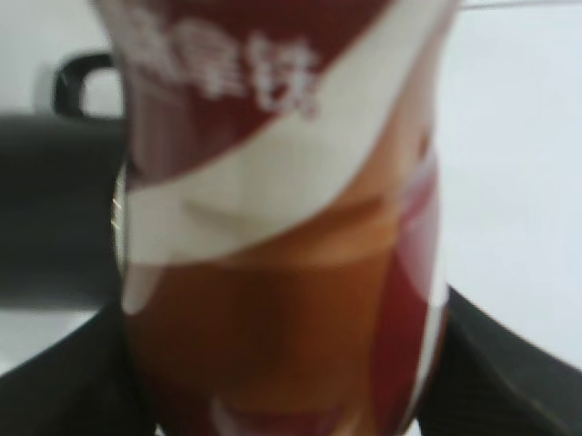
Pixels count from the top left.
<question>If you measured straight from point [139, 374] to point [530, 354] with a ruler, what would you get?</question>
<answer>7 centimeters</answer>
<question>If you measured straight from point [68, 414] to point [70, 376] with a ruler, what would you get?</question>
<answer>1 centimeter</answer>
<question>Work out how far point [482, 404] is from the camera's viewpoint.</question>
<answer>7 centimeters</answer>
